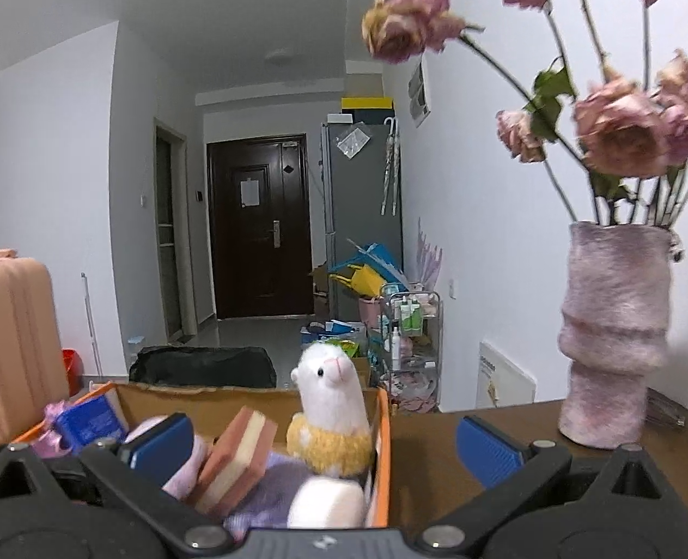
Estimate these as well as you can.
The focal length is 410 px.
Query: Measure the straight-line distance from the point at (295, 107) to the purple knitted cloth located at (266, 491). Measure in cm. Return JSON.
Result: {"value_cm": 476.3}
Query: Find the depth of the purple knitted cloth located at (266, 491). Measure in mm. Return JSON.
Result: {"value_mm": 268}
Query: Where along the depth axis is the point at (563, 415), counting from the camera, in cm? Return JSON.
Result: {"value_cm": 40.7}
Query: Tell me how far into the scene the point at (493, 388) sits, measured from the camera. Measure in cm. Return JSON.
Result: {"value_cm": 121.6}
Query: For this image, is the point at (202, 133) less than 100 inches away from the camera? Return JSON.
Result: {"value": false}
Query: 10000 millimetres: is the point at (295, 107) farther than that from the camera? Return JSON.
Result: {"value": false}
